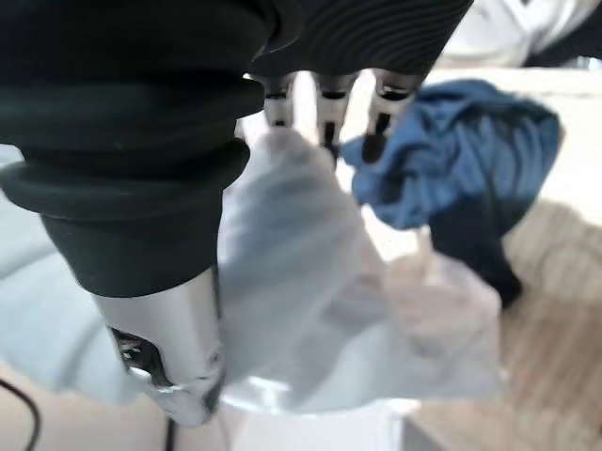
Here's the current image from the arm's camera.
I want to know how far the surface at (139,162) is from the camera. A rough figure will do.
Approx. 7 centimeters.
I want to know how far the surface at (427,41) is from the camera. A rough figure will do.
Approx. 12 centimeters.
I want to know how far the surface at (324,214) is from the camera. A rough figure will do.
Approx. 14 centimeters.
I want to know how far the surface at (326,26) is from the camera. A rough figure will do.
Approx. 11 centimeters.
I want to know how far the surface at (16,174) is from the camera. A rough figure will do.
Approx. 7 centimeters.
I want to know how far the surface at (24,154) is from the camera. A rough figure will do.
Approx. 7 centimeters.
